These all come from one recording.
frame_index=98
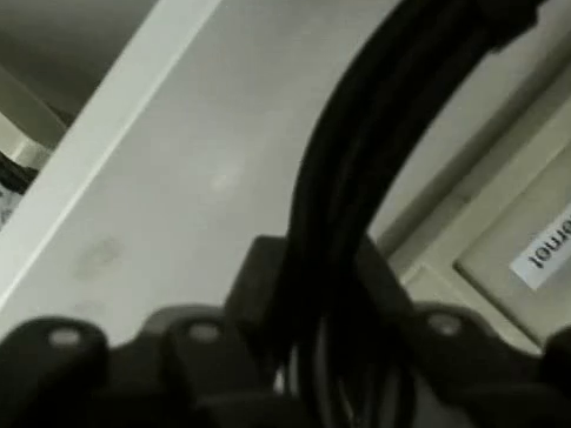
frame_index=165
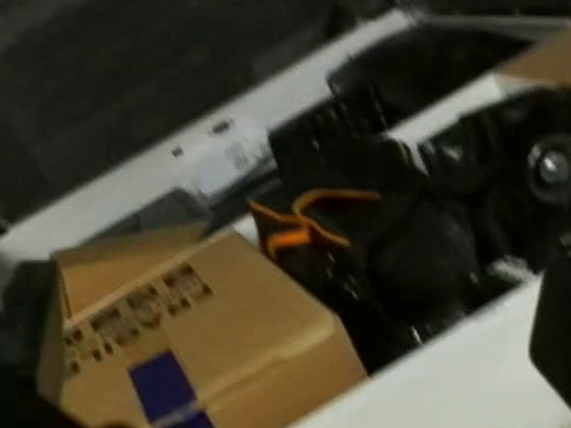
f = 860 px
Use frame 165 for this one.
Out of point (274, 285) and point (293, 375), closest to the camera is point (293, 375).
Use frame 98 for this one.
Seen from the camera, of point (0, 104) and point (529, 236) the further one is point (0, 104).
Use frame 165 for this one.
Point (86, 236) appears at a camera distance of 142 centimetres.
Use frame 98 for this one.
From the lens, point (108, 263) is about 27 centimetres away.
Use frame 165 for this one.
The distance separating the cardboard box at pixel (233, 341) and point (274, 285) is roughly 9 centimetres.
